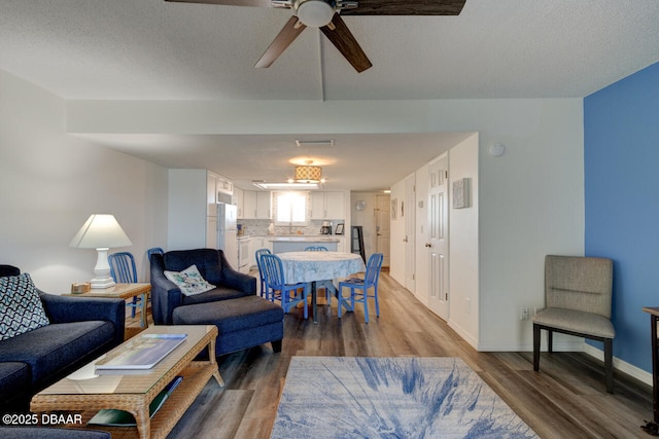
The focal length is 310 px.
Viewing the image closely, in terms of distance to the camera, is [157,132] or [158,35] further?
[157,132]

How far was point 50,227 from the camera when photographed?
9.86ft

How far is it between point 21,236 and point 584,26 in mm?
4551

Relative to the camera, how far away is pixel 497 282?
10.3 ft

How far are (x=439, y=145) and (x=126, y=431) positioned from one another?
12.0ft

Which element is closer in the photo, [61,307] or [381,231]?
[61,307]

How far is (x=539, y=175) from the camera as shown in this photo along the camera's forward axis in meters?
3.14

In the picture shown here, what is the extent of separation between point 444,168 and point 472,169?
2.53 feet

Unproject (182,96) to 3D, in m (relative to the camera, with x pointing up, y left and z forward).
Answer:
(1.21, 1.44, 3.08)

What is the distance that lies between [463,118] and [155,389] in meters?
3.30

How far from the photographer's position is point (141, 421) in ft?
4.80

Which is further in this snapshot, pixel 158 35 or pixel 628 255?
pixel 628 255

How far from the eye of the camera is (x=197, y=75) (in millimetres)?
2648

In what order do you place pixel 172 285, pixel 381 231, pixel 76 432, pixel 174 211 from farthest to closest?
pixel 381 231 → pixel 174 211 → pixel 172 285 → pixel 76 432

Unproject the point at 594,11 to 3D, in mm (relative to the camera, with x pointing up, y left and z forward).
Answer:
(1221, -1556, 1842)

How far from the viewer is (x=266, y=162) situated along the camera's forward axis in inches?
184

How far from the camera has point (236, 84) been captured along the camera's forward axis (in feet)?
9.29

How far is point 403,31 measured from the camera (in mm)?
2023

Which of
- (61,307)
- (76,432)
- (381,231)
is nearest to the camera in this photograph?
(76,432)

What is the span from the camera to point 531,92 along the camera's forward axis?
2986 millimetres

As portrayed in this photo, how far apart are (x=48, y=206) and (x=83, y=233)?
51cm

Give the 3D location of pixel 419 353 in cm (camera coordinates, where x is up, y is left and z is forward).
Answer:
(-128, -86, 301)

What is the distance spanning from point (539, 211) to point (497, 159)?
654 mm
